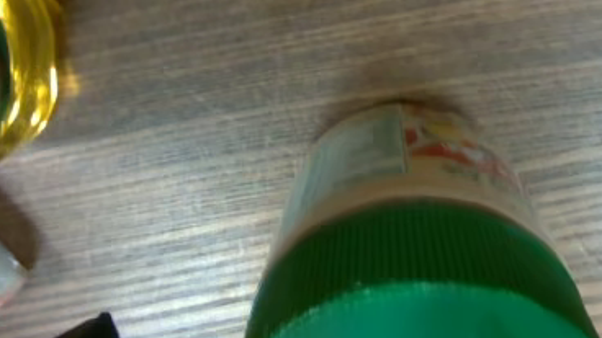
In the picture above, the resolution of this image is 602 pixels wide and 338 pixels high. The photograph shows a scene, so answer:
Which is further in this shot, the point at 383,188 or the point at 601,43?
the point at 601,43

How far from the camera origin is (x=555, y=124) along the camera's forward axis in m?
0.145

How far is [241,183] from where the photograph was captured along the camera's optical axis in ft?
0.550

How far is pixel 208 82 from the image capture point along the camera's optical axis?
0.155 metres

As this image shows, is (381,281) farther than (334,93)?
No

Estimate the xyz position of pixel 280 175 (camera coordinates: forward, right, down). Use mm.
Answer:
(165, -6, 2)

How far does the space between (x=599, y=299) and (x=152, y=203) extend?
15.0 centimetres

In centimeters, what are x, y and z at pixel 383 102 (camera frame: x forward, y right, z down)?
(15.0, 2.4, -1.9)

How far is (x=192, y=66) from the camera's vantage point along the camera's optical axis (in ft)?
0.505

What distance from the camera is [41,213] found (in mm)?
182

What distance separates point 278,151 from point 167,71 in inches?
1.53

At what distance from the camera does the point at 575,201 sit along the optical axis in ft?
0.508

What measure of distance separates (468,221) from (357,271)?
2.2 centimetres

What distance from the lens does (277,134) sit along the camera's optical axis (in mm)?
159

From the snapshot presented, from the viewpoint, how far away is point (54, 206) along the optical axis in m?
0.180

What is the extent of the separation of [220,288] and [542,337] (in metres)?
0.130

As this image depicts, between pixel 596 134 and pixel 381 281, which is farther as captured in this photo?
pixel 596 134

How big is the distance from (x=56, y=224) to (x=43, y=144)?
0.028 m

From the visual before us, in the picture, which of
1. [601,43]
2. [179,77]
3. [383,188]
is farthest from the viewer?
[179,77]

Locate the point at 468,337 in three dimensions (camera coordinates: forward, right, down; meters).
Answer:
(0.073, 0.024, 0.024)

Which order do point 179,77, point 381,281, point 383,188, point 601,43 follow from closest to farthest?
point 381,281, point 383,188, point 601,43, point 179,77

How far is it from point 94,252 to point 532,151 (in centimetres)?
14.5

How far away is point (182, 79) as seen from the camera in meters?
0.156
